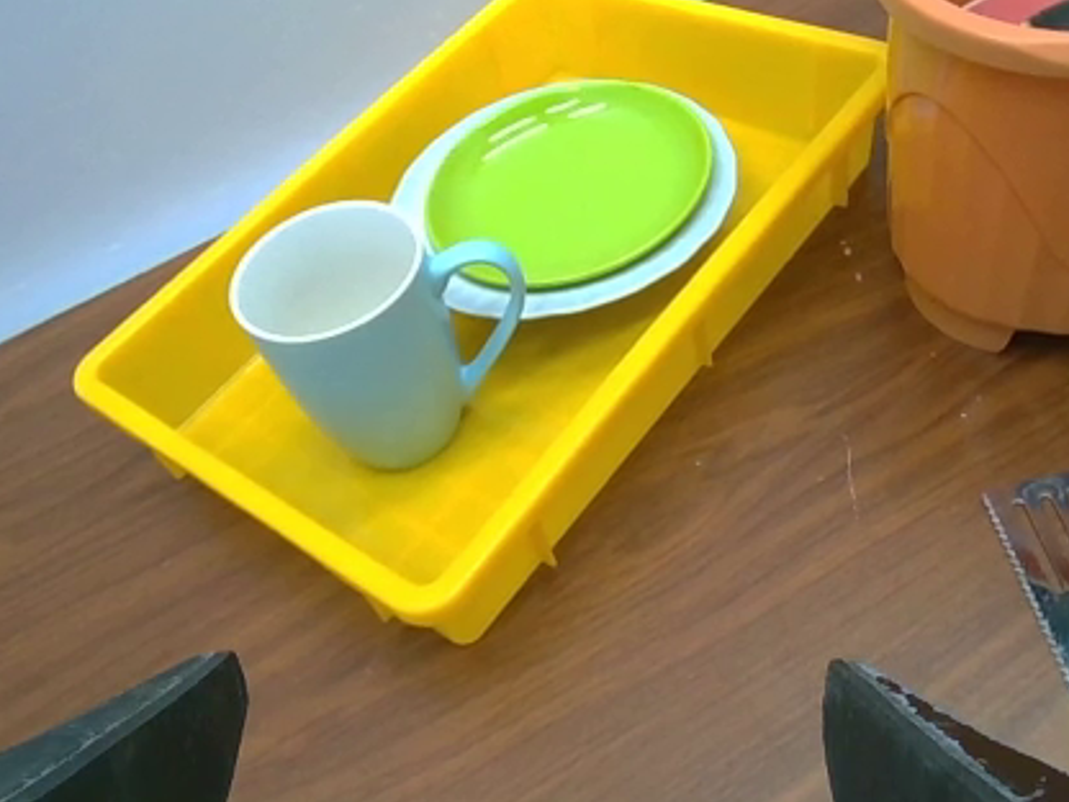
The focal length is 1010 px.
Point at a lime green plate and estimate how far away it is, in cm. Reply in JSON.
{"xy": [582, 176], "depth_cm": 51.3}
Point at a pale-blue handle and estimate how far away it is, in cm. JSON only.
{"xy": [479, 250], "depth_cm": 41.1}
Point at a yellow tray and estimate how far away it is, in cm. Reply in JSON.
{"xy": [394, 541], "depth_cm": 45.6}
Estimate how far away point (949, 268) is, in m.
0.420
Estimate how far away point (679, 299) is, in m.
0.423
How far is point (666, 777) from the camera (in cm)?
37.7
